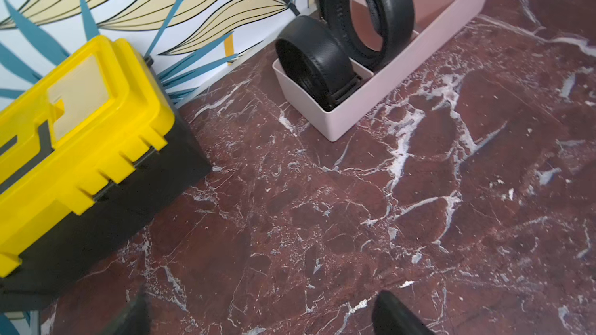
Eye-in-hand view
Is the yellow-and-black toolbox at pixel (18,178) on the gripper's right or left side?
left

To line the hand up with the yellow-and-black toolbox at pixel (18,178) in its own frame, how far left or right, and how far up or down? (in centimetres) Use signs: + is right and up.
(-24.8, -5.7)

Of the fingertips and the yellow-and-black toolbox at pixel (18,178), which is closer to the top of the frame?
the yellow-and-black toolbox at pixel (18,178)

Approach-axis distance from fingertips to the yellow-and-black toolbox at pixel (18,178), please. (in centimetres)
16.7

